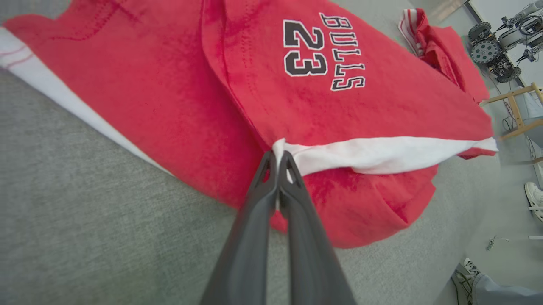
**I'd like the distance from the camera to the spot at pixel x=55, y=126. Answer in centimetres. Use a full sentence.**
From the viewpoint of this photo, the spot at pixel x=55, y=126 is 9.3 centimetres away.

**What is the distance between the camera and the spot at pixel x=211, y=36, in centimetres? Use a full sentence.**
The spot at pixel x=211, y=36 appears at a camera distance of 12.7 centimetres.

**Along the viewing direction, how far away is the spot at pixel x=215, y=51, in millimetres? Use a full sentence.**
In camera coordinates, the spot at pixel x=215, y=51 has a depth of 126 millimetres.

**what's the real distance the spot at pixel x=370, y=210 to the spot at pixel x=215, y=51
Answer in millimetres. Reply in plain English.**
Straight-line distance, the spot at pixel x=370, y=210 to the spot at pixel x=215, y=51: 134 millimetres.

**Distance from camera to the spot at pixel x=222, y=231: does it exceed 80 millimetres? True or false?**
True.

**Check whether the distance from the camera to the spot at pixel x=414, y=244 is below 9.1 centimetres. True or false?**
False.

